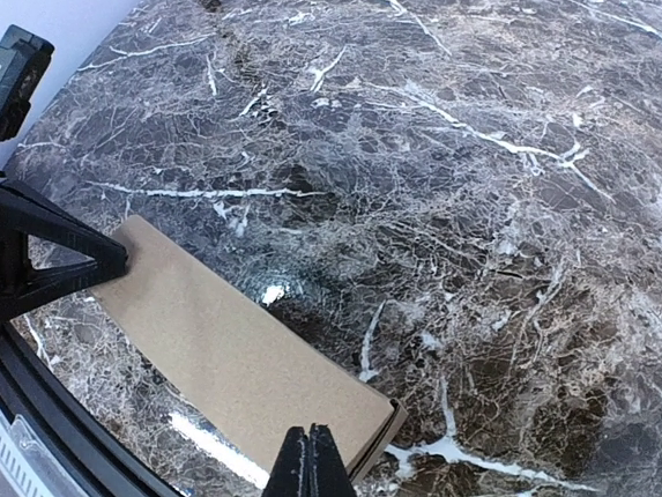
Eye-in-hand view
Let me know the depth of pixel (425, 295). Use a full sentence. Pixel (425, 295) lies at roughly 0.246 meters from the camera.
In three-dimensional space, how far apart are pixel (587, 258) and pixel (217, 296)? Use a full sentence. Between pixel (587, 258) and pixel (217, 296), the distance is 0.231 meters.
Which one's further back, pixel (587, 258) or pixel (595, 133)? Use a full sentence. Of pixel (587, 258) and pixel (595, 133), the one sitting further away is pixel (595, 133).
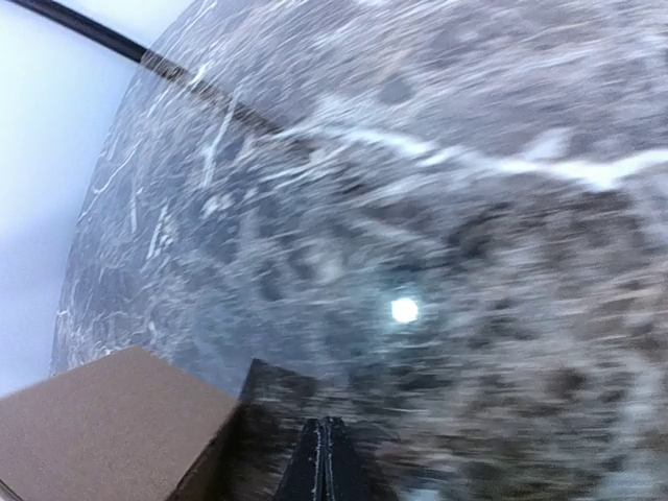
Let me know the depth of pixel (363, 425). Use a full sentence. Pixel (363, 425) lies at roughly 0.092 meters from the camera.
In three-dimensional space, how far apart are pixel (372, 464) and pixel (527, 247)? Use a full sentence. Between pixel (372, 464) and pixel (527, 247), the distance is 0.071 meters.
